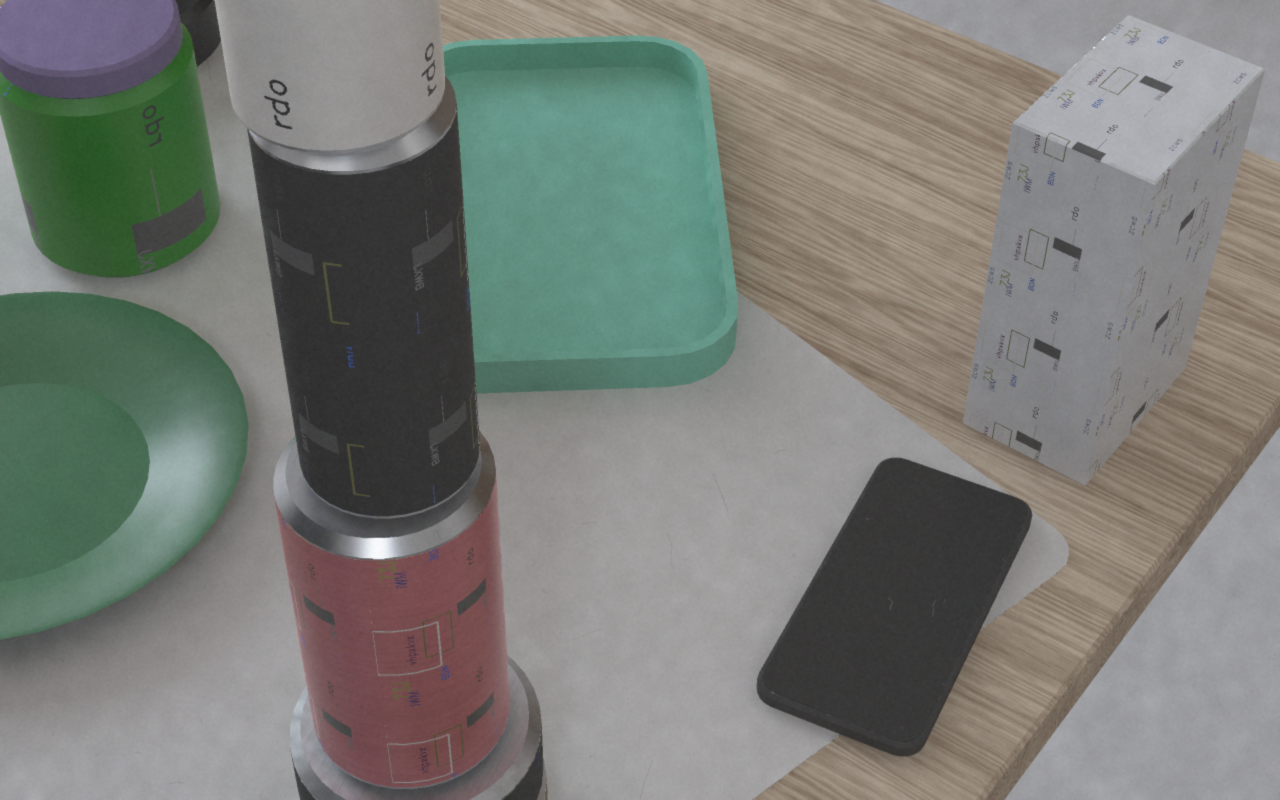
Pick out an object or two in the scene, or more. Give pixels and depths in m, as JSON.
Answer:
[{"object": "box", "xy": [1106, 243], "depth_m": 0.789}, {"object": "jar", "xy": [107, 132], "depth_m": 0.898}]

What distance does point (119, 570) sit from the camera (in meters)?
0.816

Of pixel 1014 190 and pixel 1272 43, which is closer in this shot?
pixel 1014 190

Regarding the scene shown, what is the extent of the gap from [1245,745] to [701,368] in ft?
3.189

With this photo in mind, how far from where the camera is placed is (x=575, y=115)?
1.048 meters

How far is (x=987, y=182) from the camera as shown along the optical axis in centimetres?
101.8

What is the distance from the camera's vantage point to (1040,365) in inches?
33.39

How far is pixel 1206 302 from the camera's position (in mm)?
956

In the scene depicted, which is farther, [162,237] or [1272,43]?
[1272,43]

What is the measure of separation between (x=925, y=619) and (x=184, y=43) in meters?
0.415

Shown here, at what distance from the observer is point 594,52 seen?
1.071m

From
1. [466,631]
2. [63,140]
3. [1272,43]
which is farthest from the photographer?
[1272,43]

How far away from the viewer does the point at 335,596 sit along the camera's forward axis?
608mm

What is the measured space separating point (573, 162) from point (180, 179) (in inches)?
7.69

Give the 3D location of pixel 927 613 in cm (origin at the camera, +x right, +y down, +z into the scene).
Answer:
(11.3, 8.4, 81.1)

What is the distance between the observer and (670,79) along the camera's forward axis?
107.1 centimetres

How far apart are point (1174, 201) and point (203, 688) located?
416 mm

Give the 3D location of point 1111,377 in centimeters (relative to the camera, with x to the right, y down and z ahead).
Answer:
(18.9, -0.9, 82.9)
